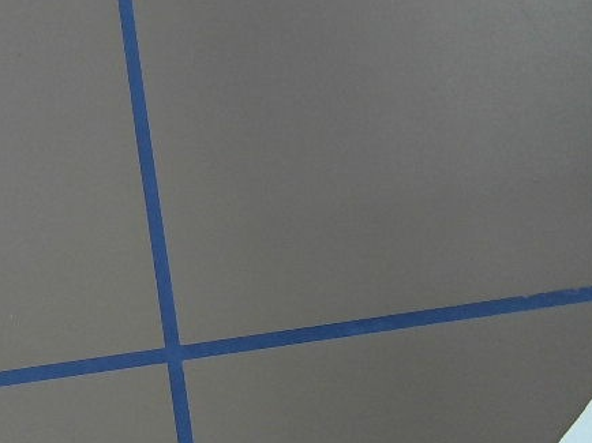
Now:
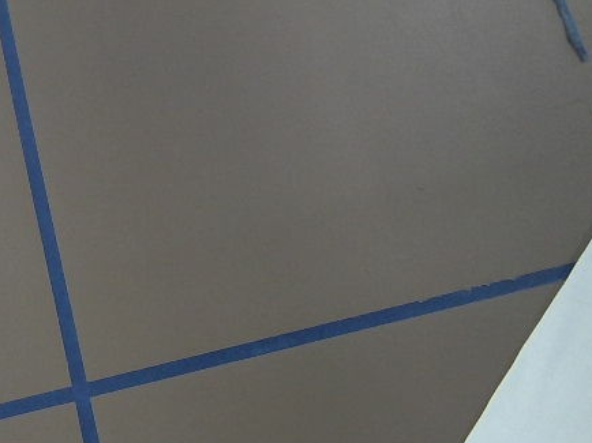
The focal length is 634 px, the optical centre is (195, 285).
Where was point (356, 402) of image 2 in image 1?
[450, 392]
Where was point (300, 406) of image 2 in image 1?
[392, 390]
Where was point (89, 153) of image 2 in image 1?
[199, 119]
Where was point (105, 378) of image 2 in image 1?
[199, 343]
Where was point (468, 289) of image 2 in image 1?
[576, 288]
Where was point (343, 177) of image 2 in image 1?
[455, 163]
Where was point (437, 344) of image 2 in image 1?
[538, 341]
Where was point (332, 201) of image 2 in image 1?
[441, 186]
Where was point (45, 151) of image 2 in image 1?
[156, 115]
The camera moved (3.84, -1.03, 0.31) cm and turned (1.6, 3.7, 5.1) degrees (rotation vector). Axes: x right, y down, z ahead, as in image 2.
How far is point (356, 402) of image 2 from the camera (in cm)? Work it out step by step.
Same point in image 1: (450, 392)
Lens distortion: small
Corrected for the turn = (450, 392) rotated by (-1.6, -3.7, -5.1) degrees = (414, 387)
Parallax in x = 414 - 356 = 58 px
Pixels from centre = 414 - 195 = 219 px
Depth = (focal length * move right - pixels from centre * move ahead) / parallax = (634 * 3.84 - 219 * 0.31) / 58 = (2434.56 - 67.89) / 58 = 2366.67 / 58 = 40.8 cm
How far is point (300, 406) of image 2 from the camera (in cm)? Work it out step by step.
Same point in image 1: (392, 390)
Lens distortion: small
Corrected for the turn = (392, 390) rotated by (-1.6, -3.7, -5.1) degrees = (358, 390)
Parallax in x = 358 - 300 = 58 px
Pixels from centre = 358 - 195 = 163 px
Depth = (focal length * move right - pixels from centre * move ahead) / parallax = (634 * 3.84 - 163 * 0.31) / 58 = (2434.56 - 50.53) / 58 = 2384.03 / 58 = 41.1 cm
